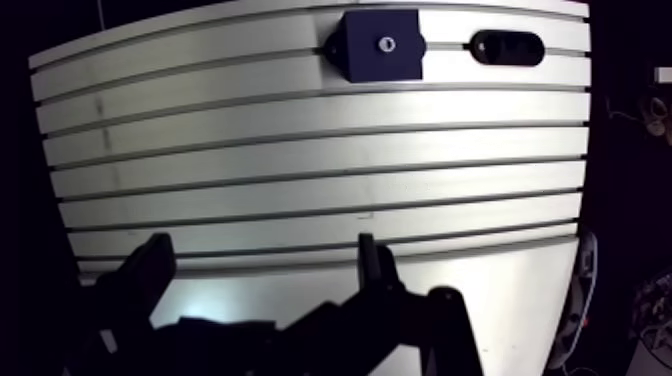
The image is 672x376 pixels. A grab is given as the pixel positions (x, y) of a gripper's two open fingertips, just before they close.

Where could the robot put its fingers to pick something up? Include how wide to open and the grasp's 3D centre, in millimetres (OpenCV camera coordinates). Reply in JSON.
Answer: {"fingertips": [[506, 23], [508, 73]], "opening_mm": 65, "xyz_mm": [217, -185, 412]}

